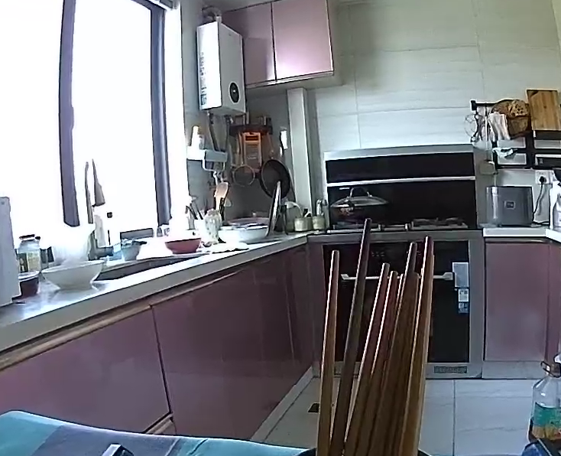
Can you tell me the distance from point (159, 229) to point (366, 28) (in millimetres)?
1667

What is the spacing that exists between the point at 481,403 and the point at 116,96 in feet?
6.975

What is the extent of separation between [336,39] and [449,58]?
647 mm

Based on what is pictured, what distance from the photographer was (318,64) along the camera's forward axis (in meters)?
2.482

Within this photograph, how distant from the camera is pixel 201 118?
2.404m

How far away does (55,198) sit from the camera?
5.345 feet

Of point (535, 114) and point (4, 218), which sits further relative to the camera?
point (535, 114)

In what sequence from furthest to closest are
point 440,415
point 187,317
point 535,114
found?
point 535,114 > point 440,415 > point 187,317

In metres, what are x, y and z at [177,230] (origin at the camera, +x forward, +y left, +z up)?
(2.235, 0.495, -0.004)

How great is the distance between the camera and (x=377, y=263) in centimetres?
219.3

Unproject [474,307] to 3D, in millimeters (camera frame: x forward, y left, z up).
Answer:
(2032, -902, -350)

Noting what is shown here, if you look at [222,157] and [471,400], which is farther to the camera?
[222,157]

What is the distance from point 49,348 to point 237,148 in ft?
6.557

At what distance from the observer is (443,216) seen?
2396mm

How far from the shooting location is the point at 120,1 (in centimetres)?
200.2

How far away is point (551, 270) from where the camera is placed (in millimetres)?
1881

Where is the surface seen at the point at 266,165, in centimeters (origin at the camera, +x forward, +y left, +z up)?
(272.1, 8.5, 36.4)

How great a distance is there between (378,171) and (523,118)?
2.884 feet

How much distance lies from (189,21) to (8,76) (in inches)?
46.15

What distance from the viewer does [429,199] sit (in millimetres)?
2428

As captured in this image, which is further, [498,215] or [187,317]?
[498,215]

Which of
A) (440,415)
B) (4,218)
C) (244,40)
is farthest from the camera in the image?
(244,40)

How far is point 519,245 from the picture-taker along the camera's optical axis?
193.3 centimetres
